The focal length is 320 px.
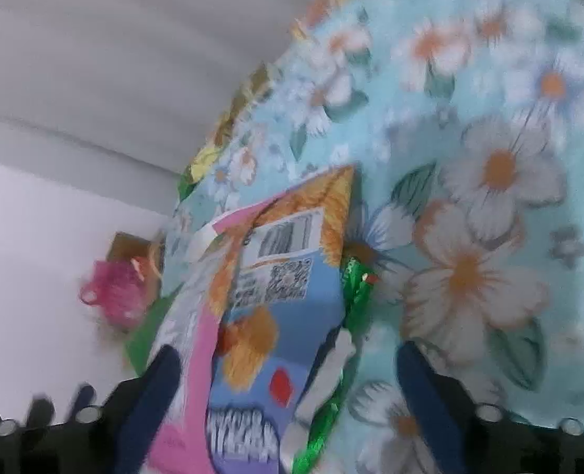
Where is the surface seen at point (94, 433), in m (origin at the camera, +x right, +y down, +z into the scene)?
(-0.049, 0.047, 0.057)

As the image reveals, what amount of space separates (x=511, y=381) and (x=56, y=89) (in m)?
1.346

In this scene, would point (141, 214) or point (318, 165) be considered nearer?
point (318, 165)

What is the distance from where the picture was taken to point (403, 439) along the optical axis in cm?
11.7

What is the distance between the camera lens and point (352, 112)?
213mm

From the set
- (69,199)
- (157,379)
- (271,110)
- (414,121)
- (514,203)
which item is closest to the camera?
(157,379)

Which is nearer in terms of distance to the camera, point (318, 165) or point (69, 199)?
point (318, 165)

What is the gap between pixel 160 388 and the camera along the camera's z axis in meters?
0.087

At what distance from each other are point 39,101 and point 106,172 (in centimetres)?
42.1

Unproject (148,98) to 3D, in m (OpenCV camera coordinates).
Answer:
(-0.506, -0.507, 1.002)

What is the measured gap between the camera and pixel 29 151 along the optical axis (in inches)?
36.14

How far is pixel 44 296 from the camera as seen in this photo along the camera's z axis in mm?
962

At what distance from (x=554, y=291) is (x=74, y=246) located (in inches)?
53.82

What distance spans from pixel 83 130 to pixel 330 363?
129.8 cm

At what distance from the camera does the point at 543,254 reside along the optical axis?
0.101 meters

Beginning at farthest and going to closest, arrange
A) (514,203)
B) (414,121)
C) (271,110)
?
(271,110)
(414,121)
(514,203)

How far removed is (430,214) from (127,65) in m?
1.115

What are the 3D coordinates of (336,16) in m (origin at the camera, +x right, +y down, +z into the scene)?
(0.042, -0.210, 0.253)

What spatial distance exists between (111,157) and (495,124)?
1.320 meters

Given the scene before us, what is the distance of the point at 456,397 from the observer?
71mm

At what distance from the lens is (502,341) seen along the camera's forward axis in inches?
4.07

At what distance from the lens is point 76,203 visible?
3.508 ft

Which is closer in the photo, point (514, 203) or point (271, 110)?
point (514, 203)
